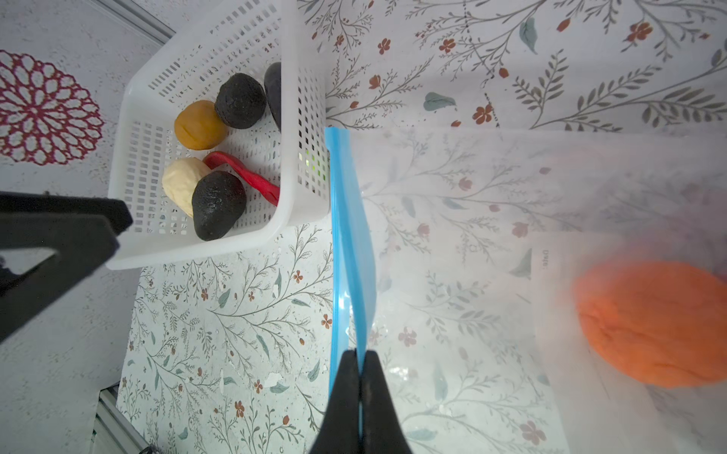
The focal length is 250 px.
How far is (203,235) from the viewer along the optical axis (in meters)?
0.336

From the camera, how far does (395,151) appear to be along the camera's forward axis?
0.264 meters

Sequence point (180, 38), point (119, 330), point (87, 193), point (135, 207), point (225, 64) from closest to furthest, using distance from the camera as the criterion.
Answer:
point (180, 38) → point (225, 64) → point (135, 207) → point (87, 193) → point (119, 330)

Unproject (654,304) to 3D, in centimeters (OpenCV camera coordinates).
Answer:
(16.1, 4.3, 13.9)

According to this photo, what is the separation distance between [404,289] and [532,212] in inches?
4.84

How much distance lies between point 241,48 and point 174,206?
0.258 meters

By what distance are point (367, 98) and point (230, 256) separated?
0.285 m

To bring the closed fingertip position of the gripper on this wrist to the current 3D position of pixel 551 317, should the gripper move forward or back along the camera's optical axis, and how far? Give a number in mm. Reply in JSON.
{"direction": "forward", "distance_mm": 91}

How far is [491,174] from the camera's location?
217 mm

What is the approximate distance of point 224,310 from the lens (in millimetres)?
367

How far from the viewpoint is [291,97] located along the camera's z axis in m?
0.197

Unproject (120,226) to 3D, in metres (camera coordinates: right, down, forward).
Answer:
(-0.142, 0.003, 0.150)

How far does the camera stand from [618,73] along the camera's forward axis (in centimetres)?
18.4

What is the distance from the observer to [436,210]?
236mm

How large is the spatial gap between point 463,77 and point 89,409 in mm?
853

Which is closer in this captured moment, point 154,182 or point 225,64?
point 225,64

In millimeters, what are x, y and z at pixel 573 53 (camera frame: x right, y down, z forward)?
(167, -123, 199)

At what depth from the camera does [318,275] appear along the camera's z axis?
0.960ft

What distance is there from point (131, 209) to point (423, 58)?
439mm

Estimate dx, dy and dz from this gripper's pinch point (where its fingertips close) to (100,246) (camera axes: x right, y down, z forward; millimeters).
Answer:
(-99, -41, 3)

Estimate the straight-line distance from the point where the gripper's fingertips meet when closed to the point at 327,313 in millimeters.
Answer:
195

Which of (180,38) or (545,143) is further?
(180,38)

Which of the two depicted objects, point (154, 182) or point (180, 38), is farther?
point (154, 182)

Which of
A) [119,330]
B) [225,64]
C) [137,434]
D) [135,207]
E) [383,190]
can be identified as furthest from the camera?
[119,330]

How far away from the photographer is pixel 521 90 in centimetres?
21.4

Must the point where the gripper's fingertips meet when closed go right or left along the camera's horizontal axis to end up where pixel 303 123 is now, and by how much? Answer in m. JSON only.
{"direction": "left", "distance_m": 0.050}

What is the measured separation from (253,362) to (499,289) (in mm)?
303
